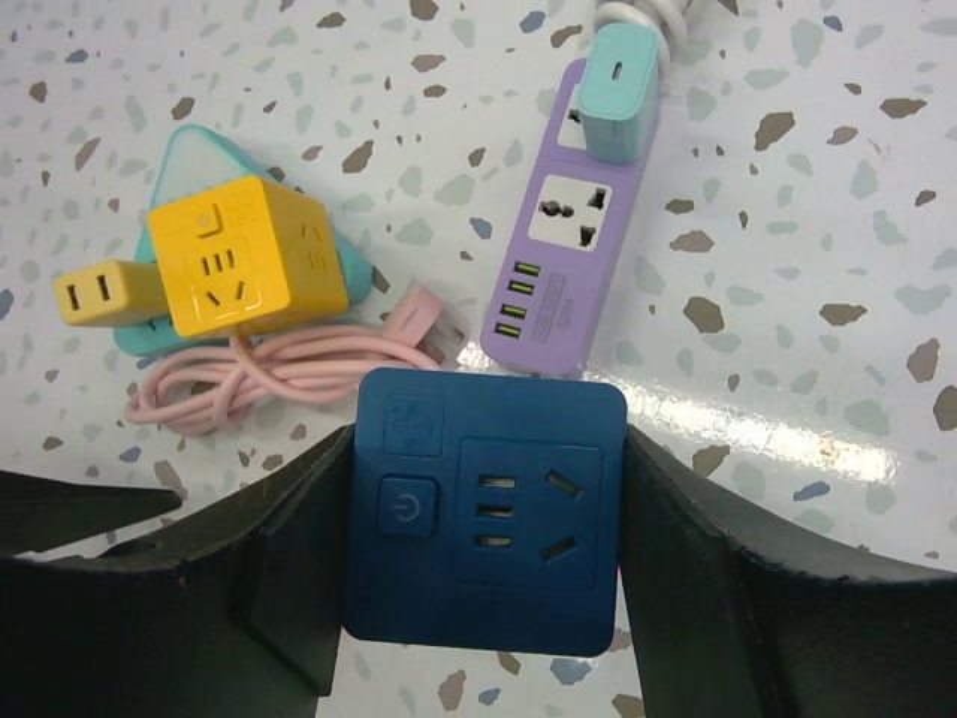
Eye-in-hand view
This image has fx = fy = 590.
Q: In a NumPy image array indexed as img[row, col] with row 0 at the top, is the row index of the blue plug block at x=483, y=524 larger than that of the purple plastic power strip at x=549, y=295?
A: yes
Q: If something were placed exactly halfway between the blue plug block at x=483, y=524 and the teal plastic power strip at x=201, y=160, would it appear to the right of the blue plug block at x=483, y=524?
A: no
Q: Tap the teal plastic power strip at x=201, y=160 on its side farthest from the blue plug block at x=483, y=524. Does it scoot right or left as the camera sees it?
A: right
